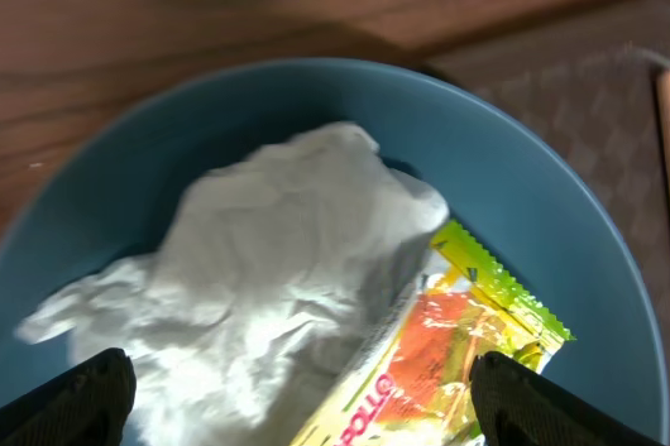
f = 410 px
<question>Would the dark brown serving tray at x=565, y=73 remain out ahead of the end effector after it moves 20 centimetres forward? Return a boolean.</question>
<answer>false</answer>
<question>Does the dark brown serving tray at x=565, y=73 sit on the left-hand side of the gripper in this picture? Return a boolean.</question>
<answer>false</answer>
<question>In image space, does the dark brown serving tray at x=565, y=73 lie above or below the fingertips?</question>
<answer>above</answer>
